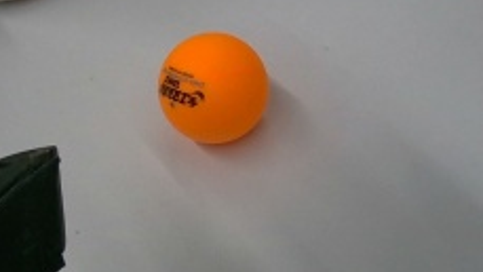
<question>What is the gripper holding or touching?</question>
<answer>Nothing that can be seen</answer>
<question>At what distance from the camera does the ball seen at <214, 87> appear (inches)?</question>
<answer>5.9 inches.</answer>
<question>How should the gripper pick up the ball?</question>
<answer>Close gently around its middle, as it can roll away easily and may dent if squeezed hard.</answer>
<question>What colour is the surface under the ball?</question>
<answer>Light grey or white</answer>
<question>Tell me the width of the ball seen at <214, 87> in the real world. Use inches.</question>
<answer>1.5 inches.</answer>
